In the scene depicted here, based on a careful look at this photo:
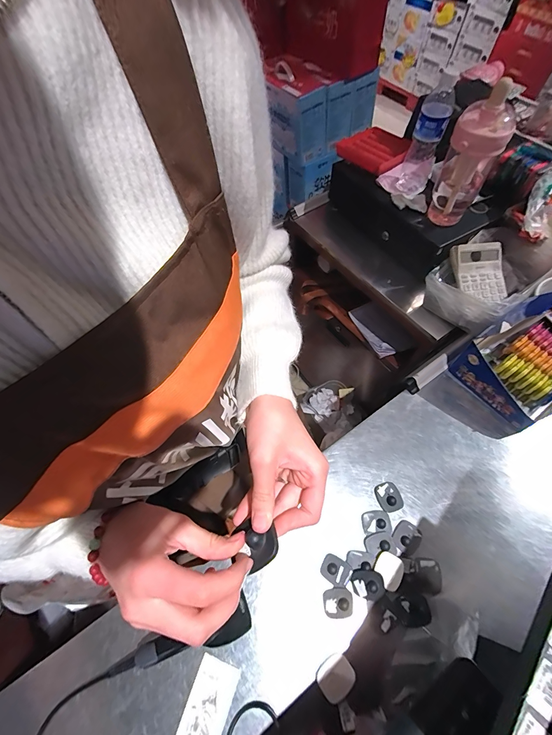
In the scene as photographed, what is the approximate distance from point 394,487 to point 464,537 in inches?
5.18

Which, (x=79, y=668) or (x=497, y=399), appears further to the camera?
(x=497, y=399)

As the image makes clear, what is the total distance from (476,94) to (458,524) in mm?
1115

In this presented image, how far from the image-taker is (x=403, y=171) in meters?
0.83

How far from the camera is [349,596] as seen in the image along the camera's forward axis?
0.48 m

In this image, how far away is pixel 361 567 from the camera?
19.56 inches

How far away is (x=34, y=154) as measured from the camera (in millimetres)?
138

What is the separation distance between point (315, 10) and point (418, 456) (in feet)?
4.34

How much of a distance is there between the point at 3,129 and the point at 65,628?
3.160ft

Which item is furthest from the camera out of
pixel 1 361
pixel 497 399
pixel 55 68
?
pixel 497 399

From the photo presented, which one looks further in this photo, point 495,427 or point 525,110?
point 525,110

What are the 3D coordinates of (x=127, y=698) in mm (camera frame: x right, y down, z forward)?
(-204, 455, 439)

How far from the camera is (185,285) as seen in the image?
0.20 m

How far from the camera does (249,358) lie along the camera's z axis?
323 mm

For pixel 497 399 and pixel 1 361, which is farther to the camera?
pixel 497 399

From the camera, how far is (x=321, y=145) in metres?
1.17

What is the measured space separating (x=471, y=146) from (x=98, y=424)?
75.2 centimetres

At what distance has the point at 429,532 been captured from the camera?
20.98 inches

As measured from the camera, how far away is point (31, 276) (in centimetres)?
15.7

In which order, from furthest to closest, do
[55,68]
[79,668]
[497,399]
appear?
[497,399] → [79,668] → [55,68]

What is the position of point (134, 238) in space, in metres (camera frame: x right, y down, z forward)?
(-0.080, -0.073, 0.182)

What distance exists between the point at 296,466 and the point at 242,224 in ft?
0.66

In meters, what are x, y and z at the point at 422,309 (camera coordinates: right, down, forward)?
(0.360, -0.143, 0.786)
